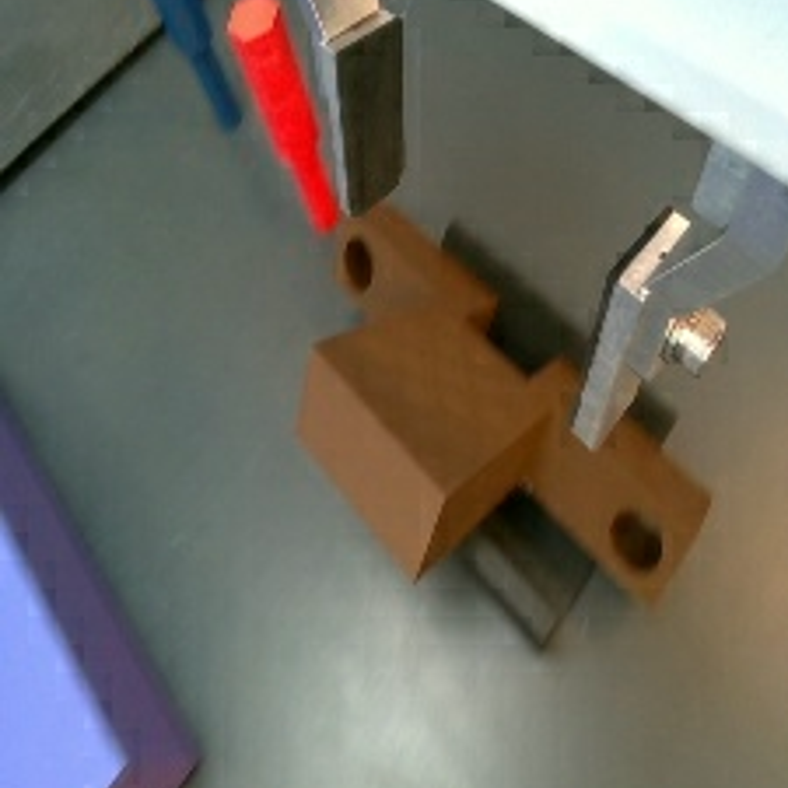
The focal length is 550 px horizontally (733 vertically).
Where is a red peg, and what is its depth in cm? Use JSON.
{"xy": [257, 29], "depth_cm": 22.3}
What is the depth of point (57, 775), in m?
0.184
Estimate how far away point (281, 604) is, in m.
0.249
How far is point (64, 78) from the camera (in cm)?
36.0
